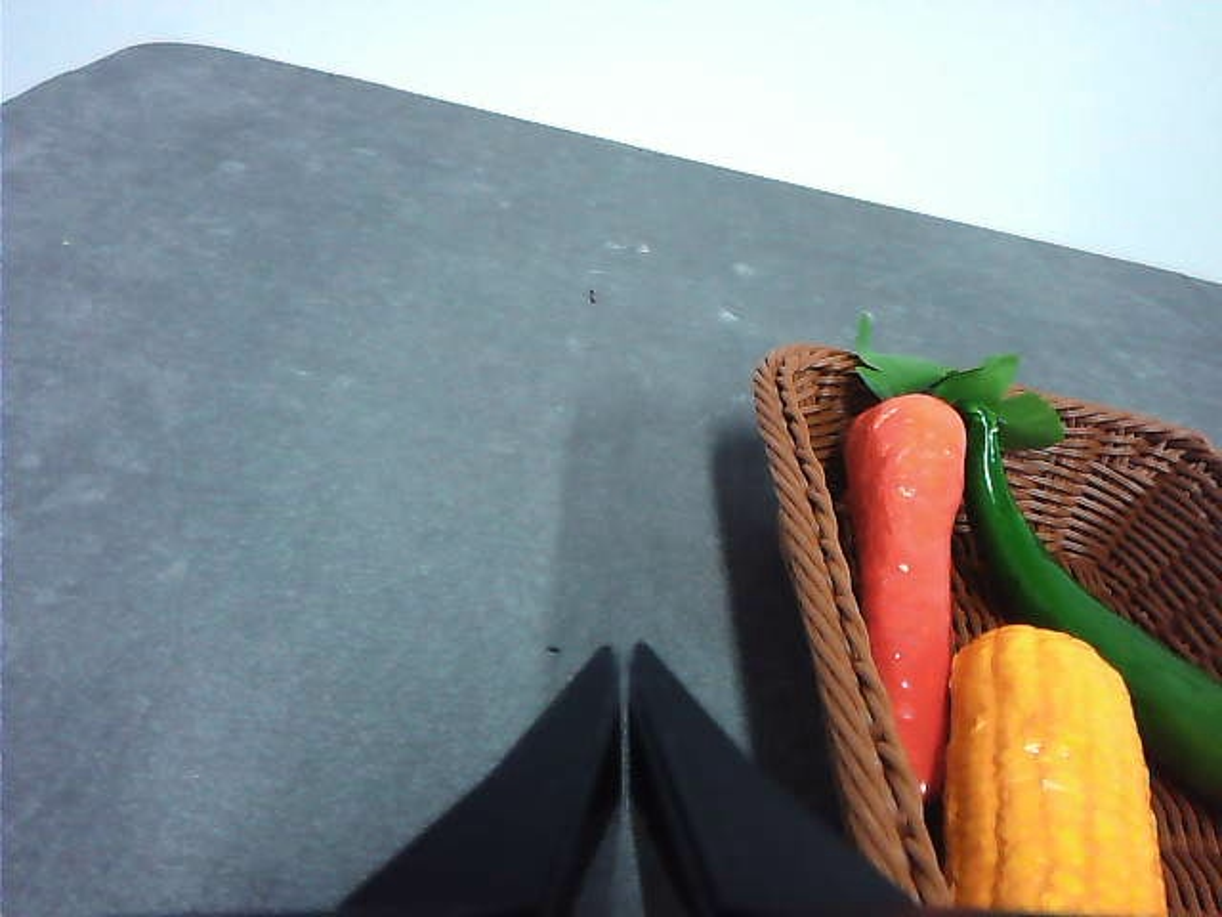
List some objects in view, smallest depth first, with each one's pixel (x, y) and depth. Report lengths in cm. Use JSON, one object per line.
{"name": "yellow corn cob", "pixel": [1049, 810], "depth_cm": 19.5}
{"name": "red carrot", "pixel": [904, 453], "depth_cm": 28.9}
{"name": "brown wicker basket", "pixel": [1131, 505], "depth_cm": 35.4}

